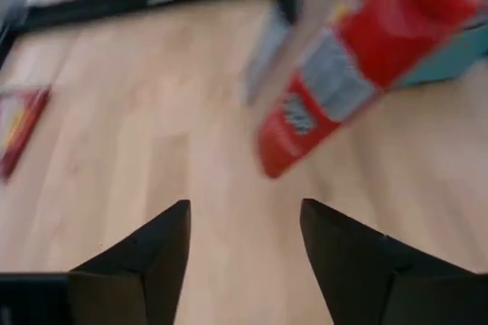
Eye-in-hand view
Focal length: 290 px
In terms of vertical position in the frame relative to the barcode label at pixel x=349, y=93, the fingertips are further down.
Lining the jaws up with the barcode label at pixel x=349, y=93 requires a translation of 1.9 inches right and 1.6 inches up.
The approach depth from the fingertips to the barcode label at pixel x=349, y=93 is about 1.5 inches.
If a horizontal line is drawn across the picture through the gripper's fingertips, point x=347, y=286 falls below it.
